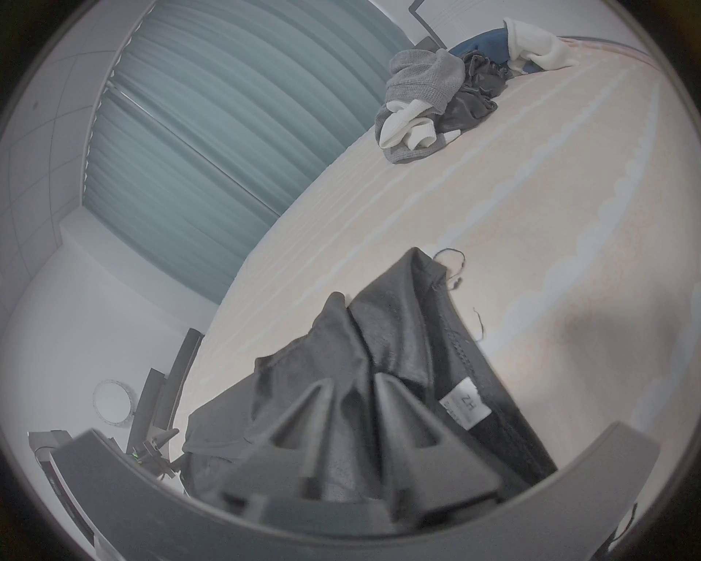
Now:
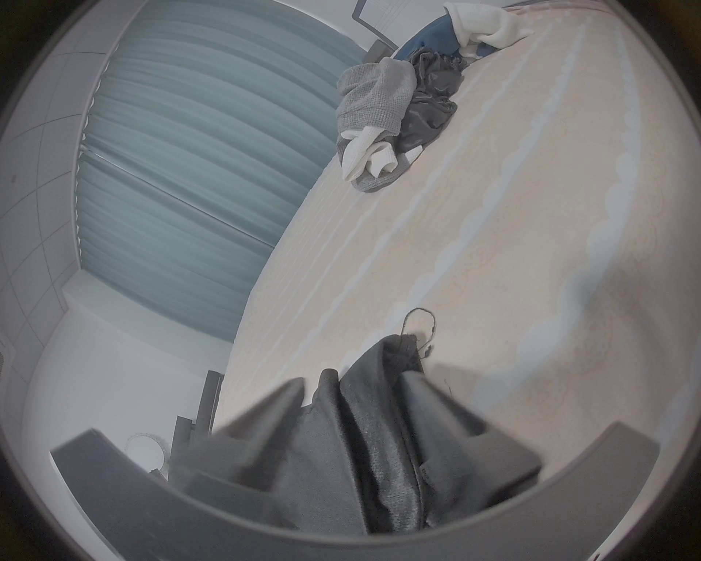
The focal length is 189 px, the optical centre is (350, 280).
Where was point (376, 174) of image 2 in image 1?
[412, 146]
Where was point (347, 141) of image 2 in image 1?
[389, 113]
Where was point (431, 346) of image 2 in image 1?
[460, 279]
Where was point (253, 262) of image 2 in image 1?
[256, 227]
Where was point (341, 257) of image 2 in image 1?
[364, 214]
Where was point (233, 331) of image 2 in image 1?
[222, 292]
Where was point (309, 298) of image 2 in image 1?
[320, 250]
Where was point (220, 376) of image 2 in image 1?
[201, 335]
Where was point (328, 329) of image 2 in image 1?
[341, 274]
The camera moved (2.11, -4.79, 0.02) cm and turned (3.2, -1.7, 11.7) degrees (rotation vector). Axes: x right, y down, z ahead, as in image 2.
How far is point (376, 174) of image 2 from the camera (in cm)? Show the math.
Match in image 1: (412, 146)
Lens distortion: too large to triangulate
Estimated depth ≈ 23.2 cm
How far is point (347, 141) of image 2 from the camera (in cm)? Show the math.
Match in image 1: (389, 113)
Lens distortion: too large to triangulate
Estimated depth ≈ 28.8 cm
